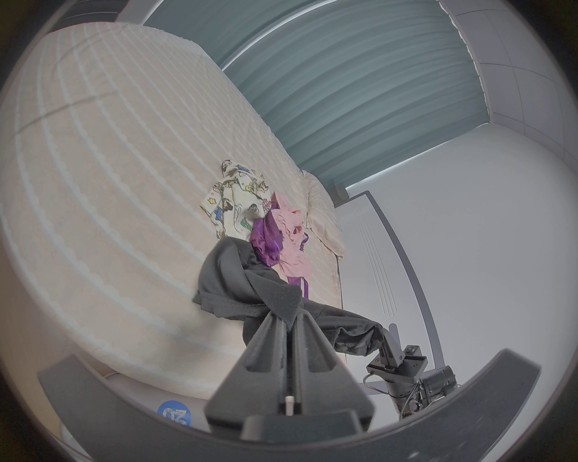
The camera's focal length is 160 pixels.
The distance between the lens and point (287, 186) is 89.2 centimeters.
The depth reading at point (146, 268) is 20.1 centimeters.
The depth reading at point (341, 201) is 150.3 centimeters.
